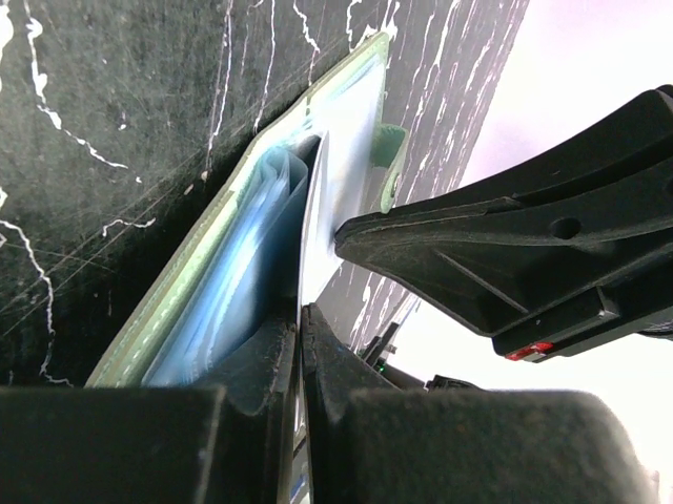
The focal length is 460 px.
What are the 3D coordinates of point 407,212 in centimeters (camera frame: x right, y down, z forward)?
(2.7, -1.5, 17.8)

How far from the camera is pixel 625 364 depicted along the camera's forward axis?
68.4cm

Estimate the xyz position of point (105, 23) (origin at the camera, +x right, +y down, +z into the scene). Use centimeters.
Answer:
(-3.4, -3.3, 6.4)

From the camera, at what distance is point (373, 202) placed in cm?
19.4

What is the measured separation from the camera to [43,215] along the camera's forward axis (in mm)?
66

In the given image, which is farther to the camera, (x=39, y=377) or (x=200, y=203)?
(x=200, y=203)

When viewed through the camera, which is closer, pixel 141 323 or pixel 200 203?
pixel 141 323

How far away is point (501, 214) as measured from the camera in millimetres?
168

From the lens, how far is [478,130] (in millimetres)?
623

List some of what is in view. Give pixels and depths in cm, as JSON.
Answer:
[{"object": "pockets", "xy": [236, 273], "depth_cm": 10.2}]

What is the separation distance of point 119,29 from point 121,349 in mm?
53

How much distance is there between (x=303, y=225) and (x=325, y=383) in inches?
2.35

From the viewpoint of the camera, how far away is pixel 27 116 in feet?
0.191

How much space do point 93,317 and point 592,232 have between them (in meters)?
0.149

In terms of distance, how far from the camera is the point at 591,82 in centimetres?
58.8

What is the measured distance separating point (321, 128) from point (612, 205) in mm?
98

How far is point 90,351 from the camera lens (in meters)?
0.087

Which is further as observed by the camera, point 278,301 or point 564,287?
point 564,287
